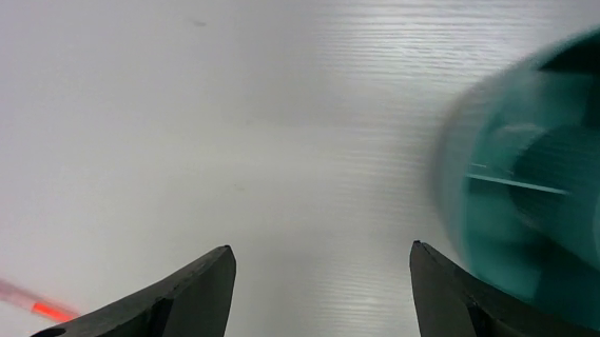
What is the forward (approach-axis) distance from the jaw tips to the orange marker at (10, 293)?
~6.4 cm.
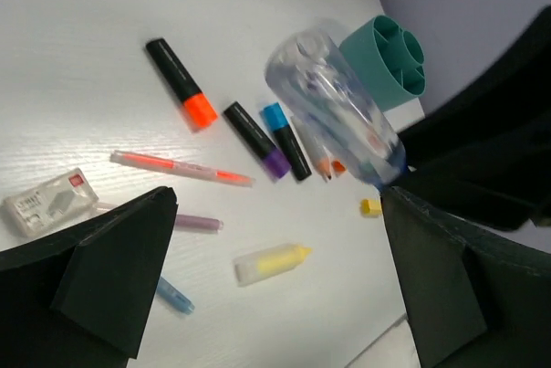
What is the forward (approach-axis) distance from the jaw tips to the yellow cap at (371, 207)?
~18.9 cm.
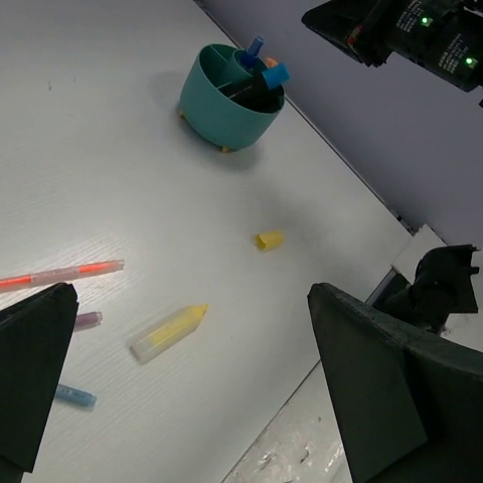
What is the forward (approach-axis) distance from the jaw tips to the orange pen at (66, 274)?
~15.0 cm.
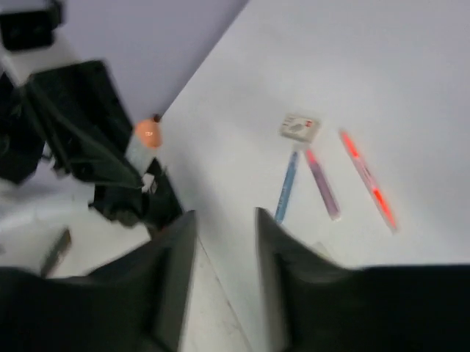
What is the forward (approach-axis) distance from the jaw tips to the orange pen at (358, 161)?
~16.2 cm.
